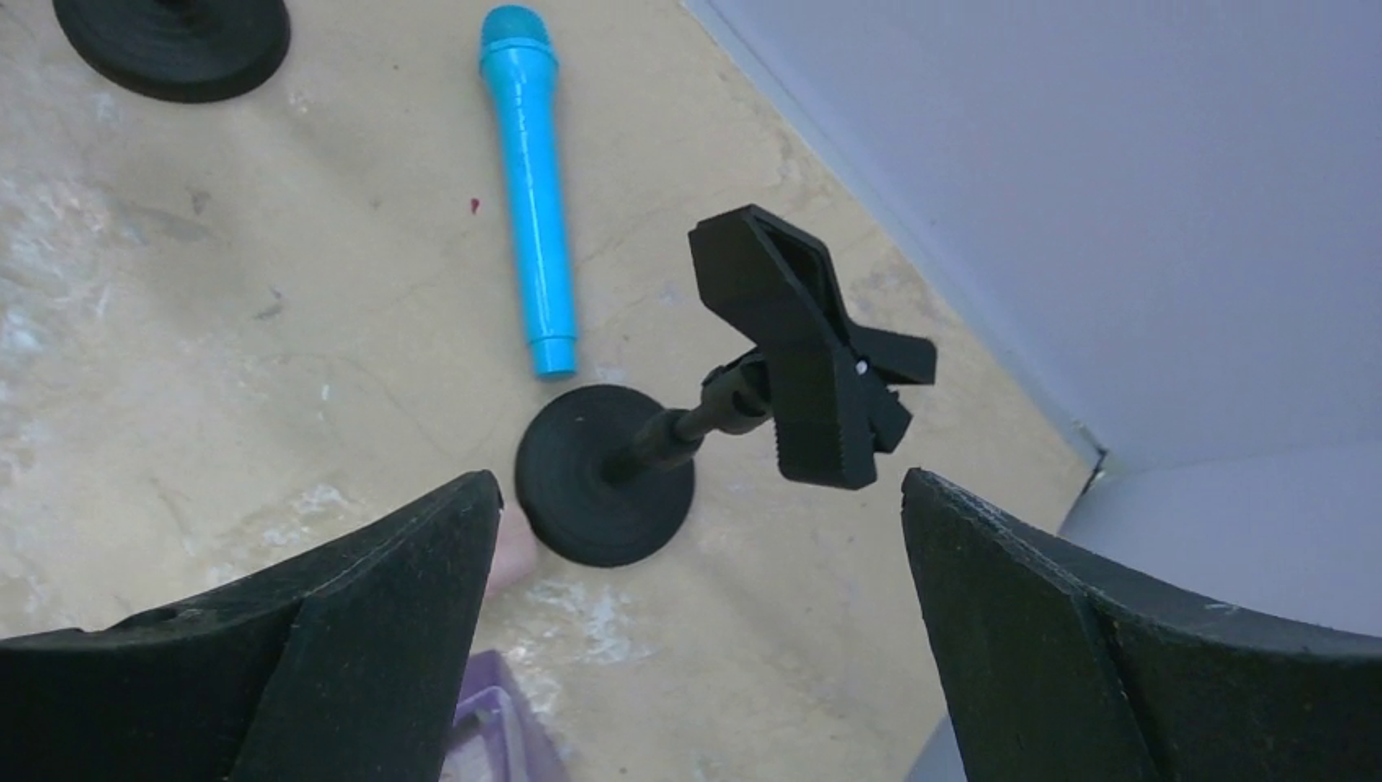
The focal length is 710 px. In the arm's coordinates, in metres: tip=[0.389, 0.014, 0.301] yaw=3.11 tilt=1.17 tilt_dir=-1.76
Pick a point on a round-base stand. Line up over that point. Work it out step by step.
Round-base stand: pixel (607, 522)
Spot straight below the gripper: (516, 595)
Gap right in the picture: about 0.046 m
Gap up in the picture: about 0.041 m
Picture right, in the arm's axes = (cos(yaw), sin(yaw)) = (cos(3.11), sin(3.11)) = (-1.000, 0.032)
Picture up, in the arm's axes = (-sin(yaw), cos(yaw)) = (-0.032, -1.000)
Move = gap right * picture right + gap up * picture up = 0.046 * (-1.000, 0.032) + 0.041 * (-0.032, -1.000) = (-0.047, -0.040) m
New position = tip + move = (0.389, 0.014) + (-0.047, -0.040) = (0.342, -0.026) m
Distance to move = sqrt((-0.047)^2 + (-0.040)^2) = 0.062 m
Lined up to begin with (within 0.02 m)? 0.062 >= 0.02, so no
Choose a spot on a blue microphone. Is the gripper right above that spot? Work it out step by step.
Blue microphone: pixel (515, 44)
Spot straight below the gripper: (516, 595)
Gap right in the picture: about -0.038 m
Gap up in the picture: about 0.319 m
Picture right, in the arm's axes = (cos(yaw), sin(yaw)) = (cos(3.11), sin(3.11)) = (-1.000, 0.032)
Picture up, in the arm's axes = (-sin(yaw), cos(yaw)) = (-0.032, -1.000)
Move = gap right * picture right + gap up * picture up = -0.038 * (-1.000, 0.032) + 0.319 * (-0.032, -1.000) = (0.028, -0.320) m
New position = tip + move = (0.389, 0.014) + (0.028, -0.320) = (0.417, -0.306) m
Distance to move = sqrt(0.028^2 + (-0.320)^2) = 0.321 m
Lined up (within 0.02 m)? 0.321 >= 0.02, so no
